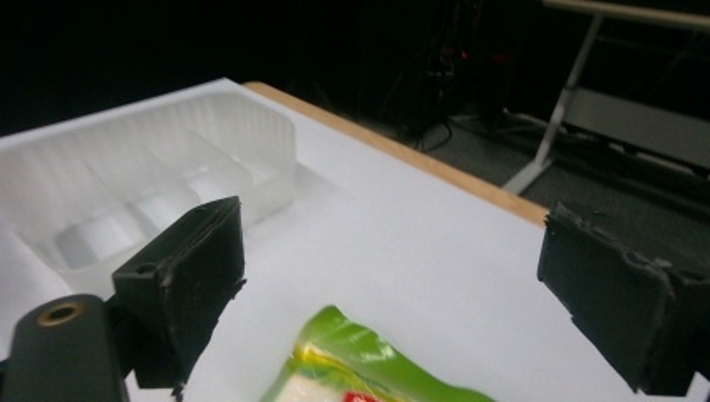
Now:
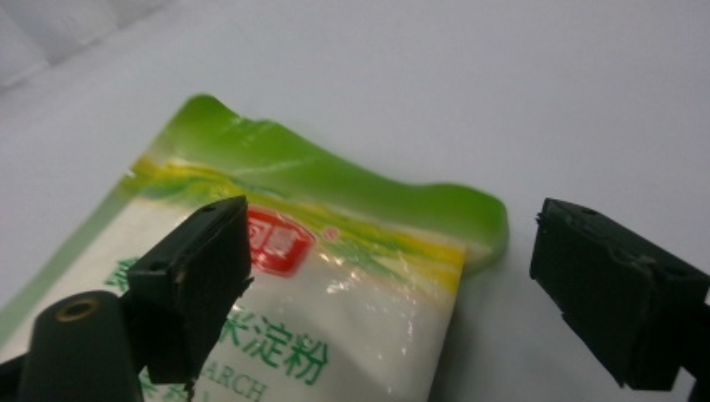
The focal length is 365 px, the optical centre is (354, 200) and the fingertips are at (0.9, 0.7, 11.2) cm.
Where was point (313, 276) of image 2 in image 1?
out of view
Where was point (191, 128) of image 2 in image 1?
[320, 324]
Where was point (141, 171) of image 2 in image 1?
[296, 354]
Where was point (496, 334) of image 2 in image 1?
out of view
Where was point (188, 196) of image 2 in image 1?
[332, 381]
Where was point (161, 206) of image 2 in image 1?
[316, 385]
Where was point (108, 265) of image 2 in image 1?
out of view
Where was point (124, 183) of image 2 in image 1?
[289, 363]
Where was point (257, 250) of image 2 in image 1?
out of view
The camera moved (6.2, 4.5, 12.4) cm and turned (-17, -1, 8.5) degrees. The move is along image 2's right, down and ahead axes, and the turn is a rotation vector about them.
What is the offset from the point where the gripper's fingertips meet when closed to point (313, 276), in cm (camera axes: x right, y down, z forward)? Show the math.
Same point in image 1: out of view, so can't triangulate
Depth ≈ 11.3 cm
Right of the camera = (x - centre x) · depth / focal length = (313 - 354) · 11.3 / 365 = -1.3 cm
Down from the camera = (y - centre y) · depth / focal length = (276 - 200) · 11.3 / 365 = 2.4 cm
From the fingertips = (right, down, depth) - fingertips = (-1.3, 2.4, 11.3) - (0.9, 0.7, 11.2) = (-2.2, 1.7, 0.1) cm
Would the fingertips close on that exact spot? maybe
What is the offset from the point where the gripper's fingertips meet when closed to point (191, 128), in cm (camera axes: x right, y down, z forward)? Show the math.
Same point in image 1: (320, 324)
Lens distortion: small
Corrected for the turn = (320, 324) rotated by (17, 1, -8.5) degrees = (338, 214)
Disparity in x = 338 - 191 = 147 px
Pixels from centre = 338 - 354 = -16 px
Depth = (focal length · move right - pixels from centre · move ahead) / disparity = (365 · 6.2 - (-16) · 12.4) / 147 = (2263 - (-198.4)) / 147 = 2461.4 / 147 = 16.7 cm
Right of the camera = (x - centre x) · depth / focal length = (191 - 354) · 16.7 / 365 = -7.5 cm
Down from the camera = (y - centre y) · depth / focal length = (128 - 200) · 16.7 / 365 = -3.3 cm
From the fingertips = (right, down, depth) - fingertips = (-7.5, -3.3, 16.7) - (0.9, 0.7, 11.2) = (-8.4, -4.0, 5.5) cm
Would the fingertips close on that exact spot? no
